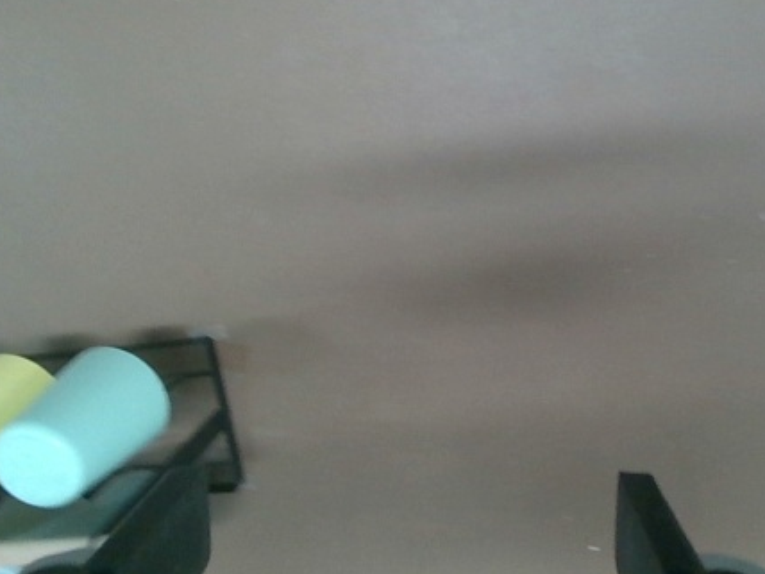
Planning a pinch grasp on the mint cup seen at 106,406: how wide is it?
Measured across, the mint cup seen at 106,406 comes to 6.4 cm.

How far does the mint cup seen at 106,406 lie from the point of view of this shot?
Along the camera's viewing axis, the mint cup seen at 106,406 is 42.9 cm out.

